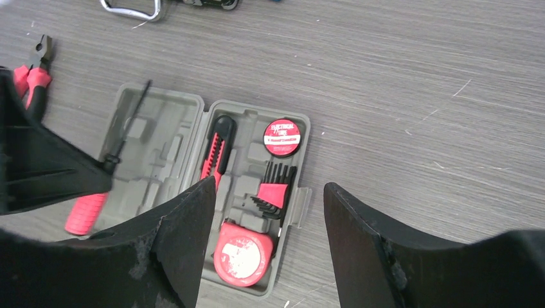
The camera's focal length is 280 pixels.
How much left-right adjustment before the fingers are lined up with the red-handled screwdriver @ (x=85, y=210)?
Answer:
Roughly 6.8 in left.
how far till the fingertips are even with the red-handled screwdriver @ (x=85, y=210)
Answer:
Looks like 1.6 in.
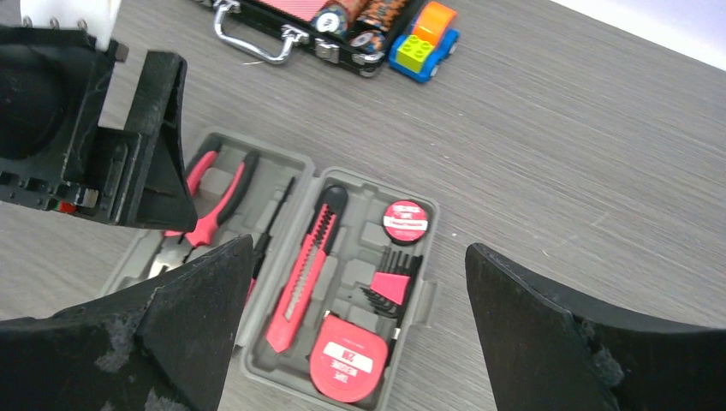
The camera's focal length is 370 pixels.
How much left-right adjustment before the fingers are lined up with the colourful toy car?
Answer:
Roughly 2.8 in right.
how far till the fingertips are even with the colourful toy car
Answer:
Looks like 13.0 in.
